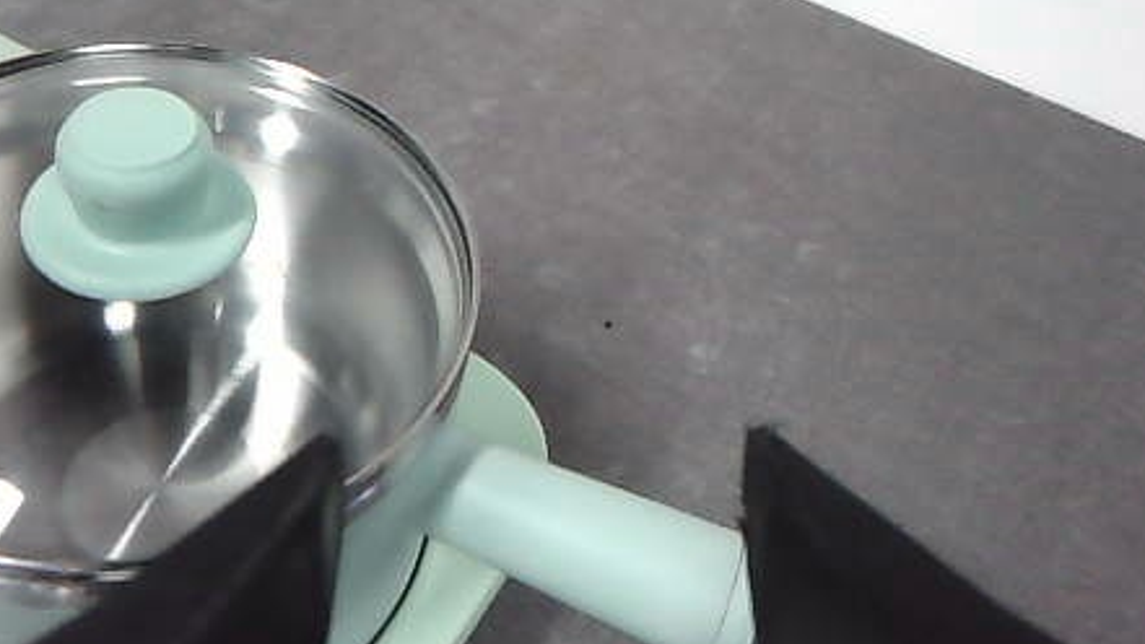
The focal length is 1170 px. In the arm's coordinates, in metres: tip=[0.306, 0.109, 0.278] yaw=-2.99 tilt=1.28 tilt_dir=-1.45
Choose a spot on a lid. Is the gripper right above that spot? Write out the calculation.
Lid: pixel (94, 279)
Going straight down, the gripper lands: below the picture
Offset right in the picture ≈ -0.088 m
Offset up in the picture ≈ 0.107 m
Picture right, in the arm's axes = (cos(yaw), sin(yaw)) = (cos(-2.99), sin(-2.99)) = (-0.989, -0.151)
Picture up, in the arm's axes = (-sin(yaw), cos(yaw)) = (0.151, -0.989)
Move = offset right × picture right + offset up × picture up = -0.088 × (-0.989, -0.151) + 0.107 × (0.151, -0.989) = (0.103, -0.093) m
Target = tip + move = (0.306, 0.109) + (0.103, -0.093) = (0.409, 0.016) m
Distance to move = √(0.103² + (-0.093)²) = 0.139 m
Lined up (within 0.02 m)? 0.139 ≥ 0.02, so no
